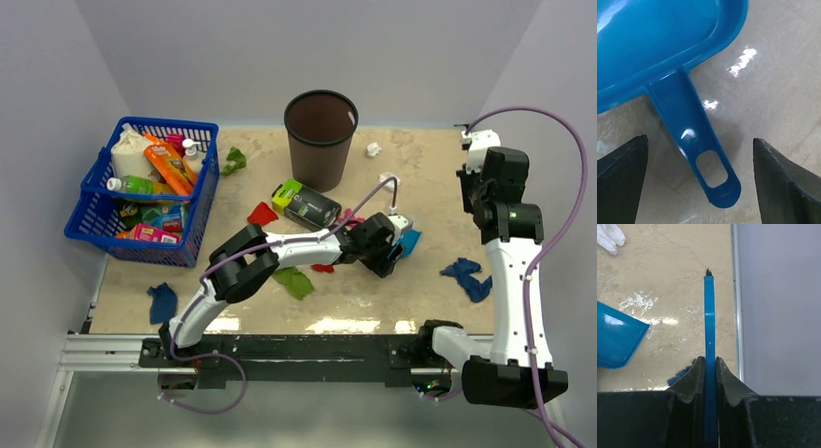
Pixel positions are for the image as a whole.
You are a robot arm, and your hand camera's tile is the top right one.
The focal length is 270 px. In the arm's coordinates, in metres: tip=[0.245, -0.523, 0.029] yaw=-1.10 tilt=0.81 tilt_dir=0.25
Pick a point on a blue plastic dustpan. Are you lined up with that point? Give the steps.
Blue plastic dustpan: pixel (613, 14)
Going straight down, the gripper lands at: (699, 143)
Gap right in the image ≈ -0.045 m
Gap up in the image ≈ 0.069 m
Image right, in the arm's axes = (cos(yaw), sin(yaw)) = (cos(-1.10), sin(-1.10)) = (0.454, -0.891)
Image up, in the arm's axes = (-sin(yaw), cos(yaw)) = (0.891, 0.454)
Move = gap right * image right + gap up * image up = -0.045 * (0.454, -0.891) + 0.069 * (0.891, 0.454) = (0.041, 0.071) m
Target = tip + move = (0.245, -0.523) + (0.041, 0.071) = (0.286, -0.452) m
Distance to move = sqrt(0.041^2 + 0.071^2) = 0.082 m
Lined up (within 0.02 m)? 0.082 >= 0.02, so no
